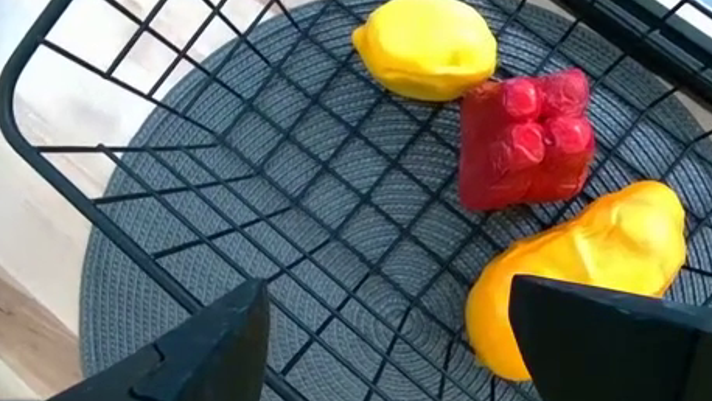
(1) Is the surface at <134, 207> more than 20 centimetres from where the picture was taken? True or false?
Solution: True.
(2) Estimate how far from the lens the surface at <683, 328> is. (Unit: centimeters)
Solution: 6.4 centimetres.
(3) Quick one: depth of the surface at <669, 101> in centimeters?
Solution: 26.7 centimetres.
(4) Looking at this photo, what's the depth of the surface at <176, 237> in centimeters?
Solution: 29.2 centimetres.
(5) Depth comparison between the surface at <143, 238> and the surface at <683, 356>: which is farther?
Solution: The surface at <143, 238>.
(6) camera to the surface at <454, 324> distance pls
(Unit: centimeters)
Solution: 27.3 centimetres.
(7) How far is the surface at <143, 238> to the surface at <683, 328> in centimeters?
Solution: 28.4 centimetres.
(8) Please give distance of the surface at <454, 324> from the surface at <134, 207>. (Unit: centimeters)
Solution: 19.6 centimetres.
